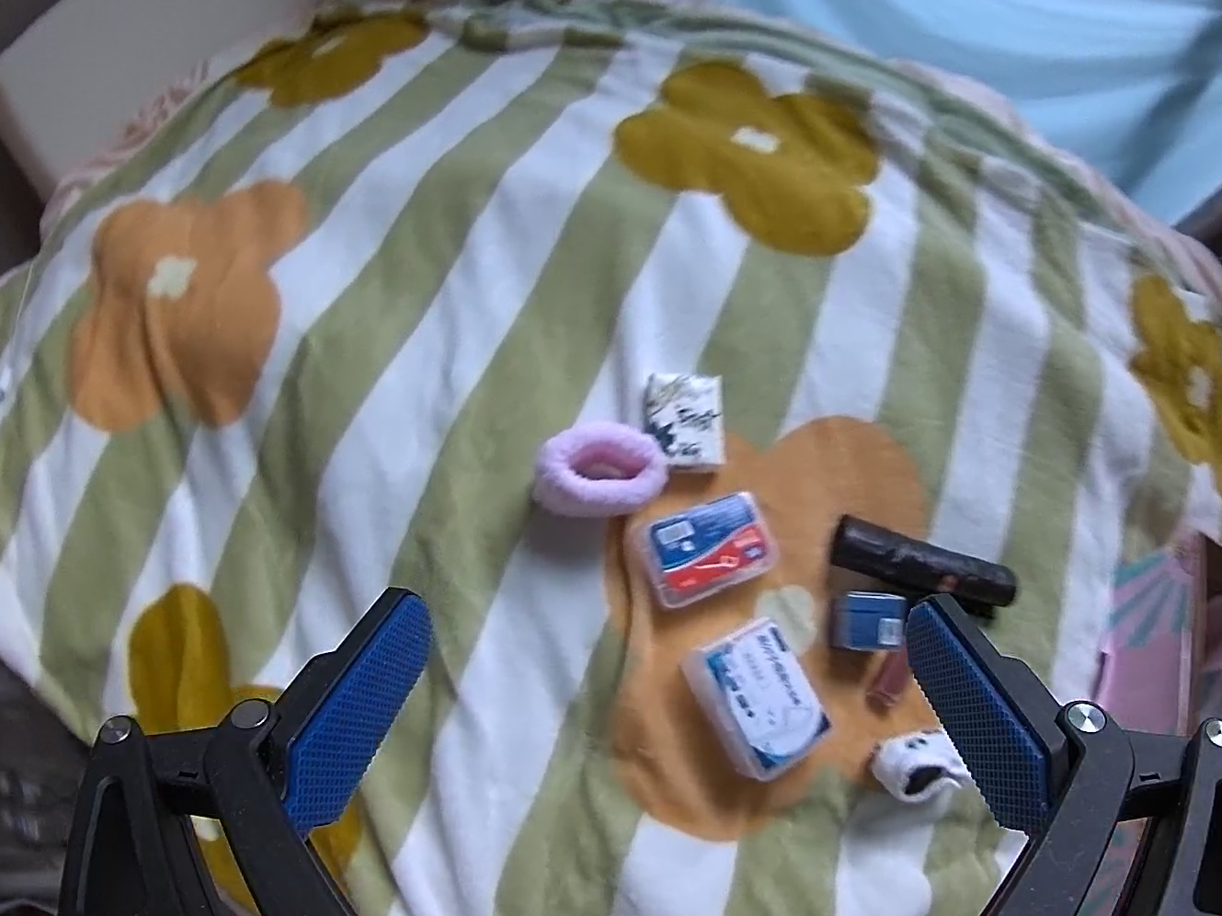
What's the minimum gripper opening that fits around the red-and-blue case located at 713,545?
54 millimetres

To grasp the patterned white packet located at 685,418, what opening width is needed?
51 millimetres

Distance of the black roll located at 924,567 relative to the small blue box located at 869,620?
60 millimetres

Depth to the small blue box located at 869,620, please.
322 millimetres

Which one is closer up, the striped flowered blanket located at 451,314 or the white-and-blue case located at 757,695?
the white-and-blue case

